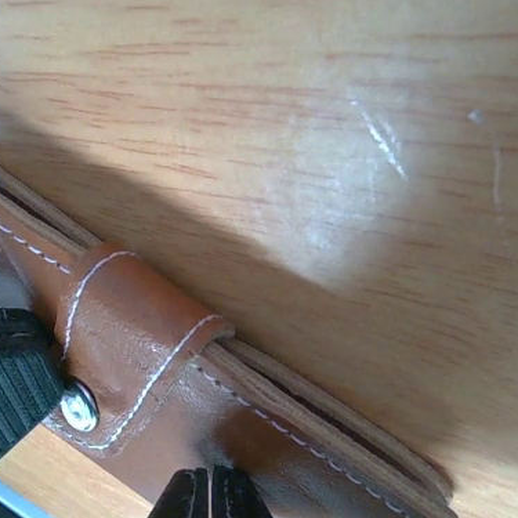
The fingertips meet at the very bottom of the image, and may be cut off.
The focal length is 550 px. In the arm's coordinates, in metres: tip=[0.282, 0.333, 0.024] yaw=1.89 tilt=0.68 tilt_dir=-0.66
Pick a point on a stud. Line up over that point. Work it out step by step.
Stud: pixel (80, 409)
Where the gripper would land: (216, 489)
Offset right in the picture ≈ -0.027 m
Offset up in the picture ≈ 0.008 m
Picture right, in the arm's axes = (cos(yaw), sin(yaw)) = (cos(1.89), sin(1.89)) = (-0.314, 0.949)
Picture up, in the arm's axes = (-sin(yaw), cos(yaw)) = (-0.949, -0.314)
Move = offset right × picture right + offset up × picture up = -0.027 × (-0.314, 0.949) + 0.008 × (-0.949, -0.314) = (0.001, -0.028) m
New position = tip + move = (0.282, 0.333) + (0.001, -0.028) = (0.283, 0.305) m
Length of the move = √(0.001² + (-0.028)²) = 0.028 m
Lined up to begin with (within 0.02 m)? 0.028 ≥ 0.02, so no
